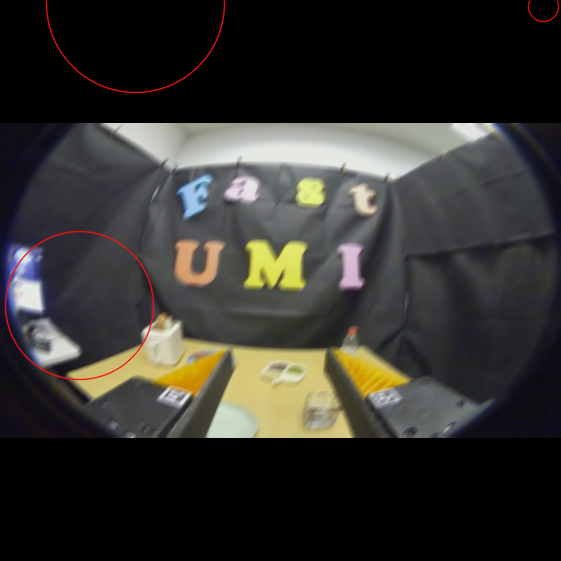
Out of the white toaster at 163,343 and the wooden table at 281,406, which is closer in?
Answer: The wooden table
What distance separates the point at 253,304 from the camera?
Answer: Around 106.6 cm
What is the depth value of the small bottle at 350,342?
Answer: Around 60.8 cm
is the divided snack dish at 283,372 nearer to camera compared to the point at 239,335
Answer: Yep
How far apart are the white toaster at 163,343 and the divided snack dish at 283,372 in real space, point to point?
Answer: Around 45.9 cm
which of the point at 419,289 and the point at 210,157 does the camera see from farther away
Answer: The point at 210,157
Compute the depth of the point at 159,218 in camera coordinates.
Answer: Around 100.7 cm
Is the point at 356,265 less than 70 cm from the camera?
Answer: Nope
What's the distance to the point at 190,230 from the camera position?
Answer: Around 108.2 cm
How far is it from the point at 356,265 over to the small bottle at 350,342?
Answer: Around 66.0 cm
